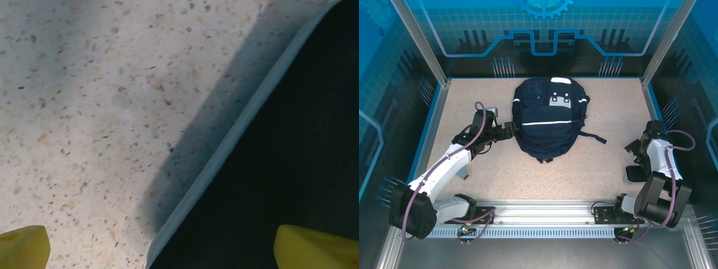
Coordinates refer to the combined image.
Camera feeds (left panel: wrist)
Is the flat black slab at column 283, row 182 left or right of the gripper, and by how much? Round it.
Right: 7 cm

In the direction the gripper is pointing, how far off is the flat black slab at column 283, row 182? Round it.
4 cm

